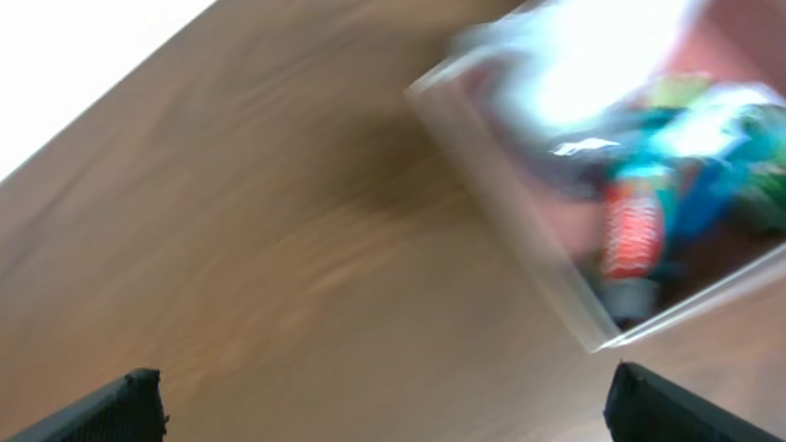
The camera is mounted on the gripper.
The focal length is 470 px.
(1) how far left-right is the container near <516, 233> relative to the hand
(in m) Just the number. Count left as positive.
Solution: -0.106
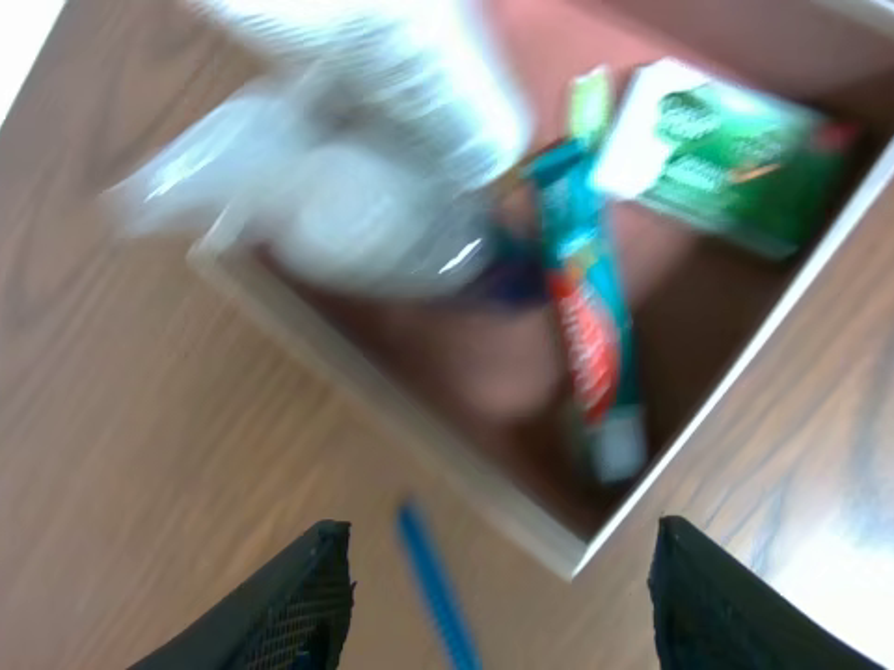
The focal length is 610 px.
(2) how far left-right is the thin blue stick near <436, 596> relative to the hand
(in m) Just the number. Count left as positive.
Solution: 0.024
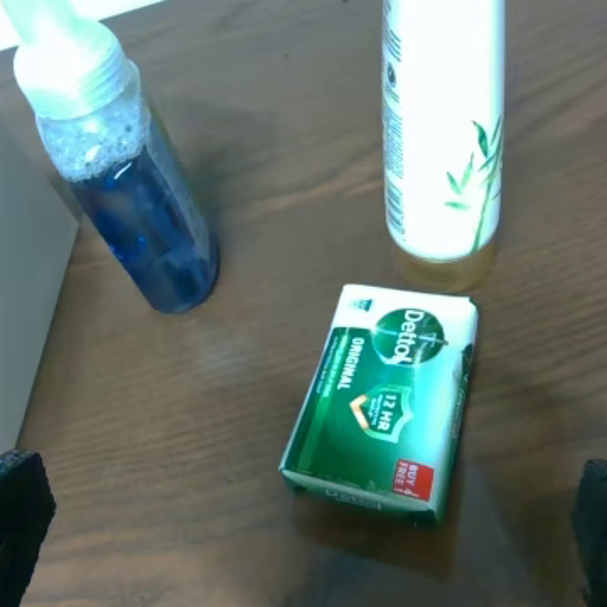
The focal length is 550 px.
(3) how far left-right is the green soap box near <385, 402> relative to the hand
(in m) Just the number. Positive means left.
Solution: -0.029
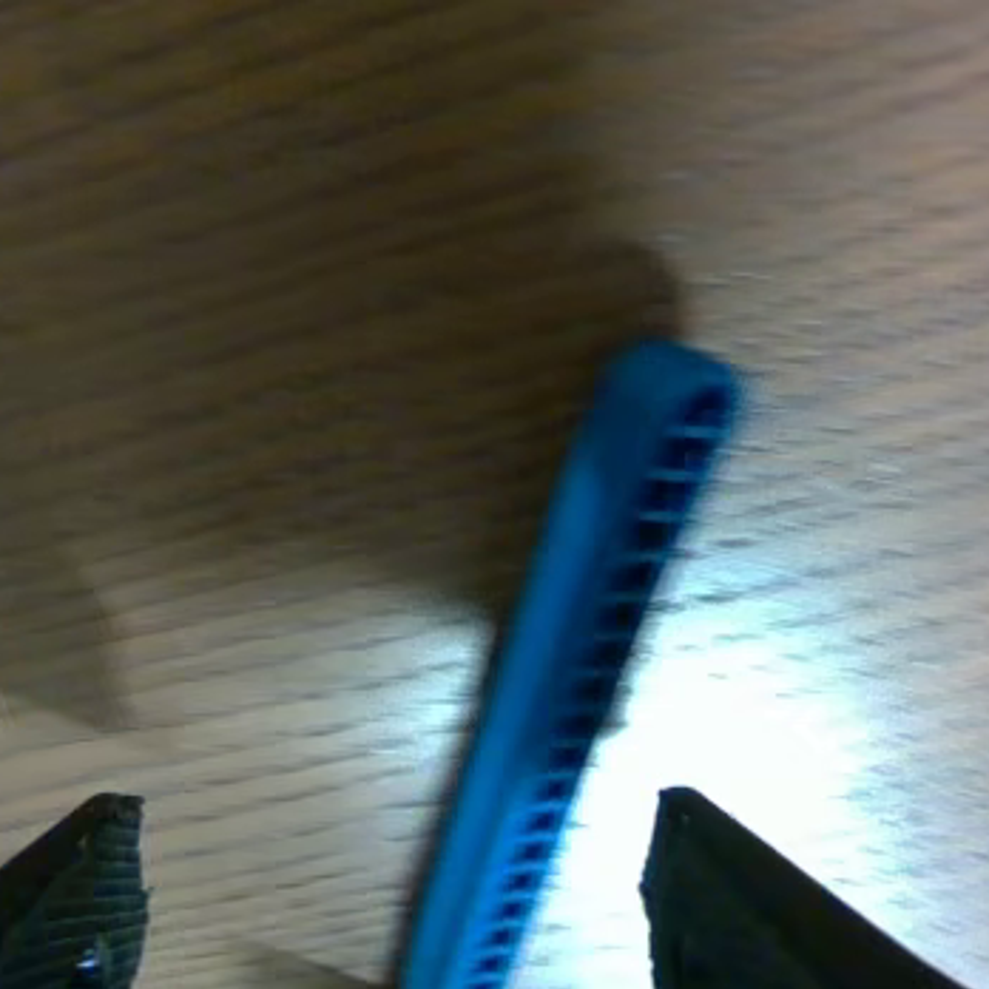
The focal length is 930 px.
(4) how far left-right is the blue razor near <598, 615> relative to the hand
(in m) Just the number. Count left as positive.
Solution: -0.022
